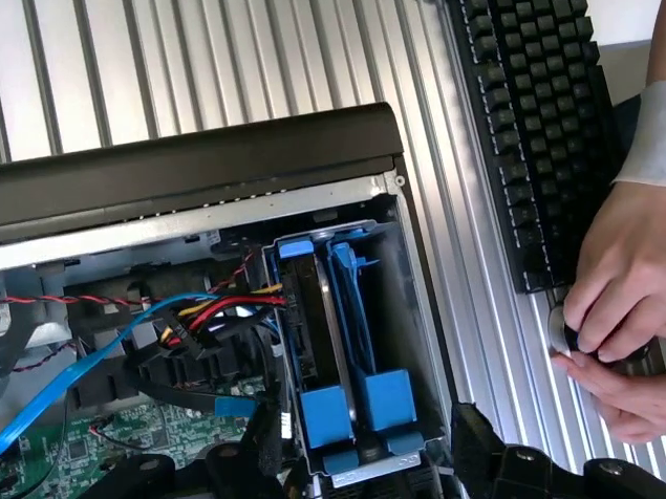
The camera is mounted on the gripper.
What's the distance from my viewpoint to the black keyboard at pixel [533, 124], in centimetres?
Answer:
Depth: 35.5 cm.
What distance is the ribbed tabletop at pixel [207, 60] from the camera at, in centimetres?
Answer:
Approximately 36.3 cm.
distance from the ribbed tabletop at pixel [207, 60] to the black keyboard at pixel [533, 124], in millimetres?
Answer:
approx 290 mm
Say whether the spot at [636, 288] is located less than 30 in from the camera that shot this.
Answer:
Yes
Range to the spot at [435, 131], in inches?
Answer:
About 15.1 in.
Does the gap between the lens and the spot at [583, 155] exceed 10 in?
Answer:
Yes
